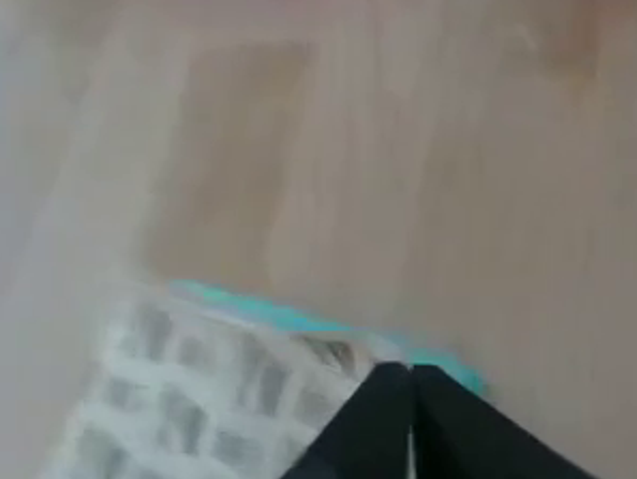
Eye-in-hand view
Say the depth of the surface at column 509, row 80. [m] 0.208
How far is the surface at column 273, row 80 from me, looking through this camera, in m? 0.245
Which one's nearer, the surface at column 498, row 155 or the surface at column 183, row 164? surface at column 498, row 155
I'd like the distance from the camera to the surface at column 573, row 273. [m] 0.174
